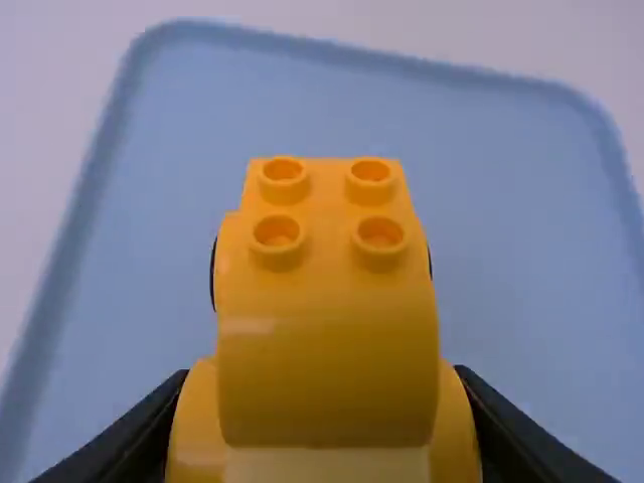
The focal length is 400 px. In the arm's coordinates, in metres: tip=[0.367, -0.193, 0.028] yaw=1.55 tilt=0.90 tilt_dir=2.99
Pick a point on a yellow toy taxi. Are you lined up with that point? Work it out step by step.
Yellow toy taxi: pixel (327, 372)
Spot straight below the gripper: (326, 390)
Offset right in the picture: about -0.005 m
Offset up in the picture: about 0.000 m
Picture right, in the arm's axes = (cos(yaw), sin(yaw)) = (cos(1.55), sin(1.55)) = (0.021, 1.000)
Picture up, in the arm's axes = (-sin(yaw), cos(yaw)) = (-1.000, 0.021)
Move = offset right * picture right + offset up * picture up = -0.005 * (0.021, 1.000) + 0.000 * (-1.000, 0.021) = (0.000, -0.005) m
Target = tip + move = (0.367, -0.193) + (0.000, -0.005) = (0.367, -0.198) m
Length of the move = sqrt(0.000^2 + (-0.005)^2) = 0.005 m
Lined up (within 0.02 m)? 0.005 < 0.02, so yes
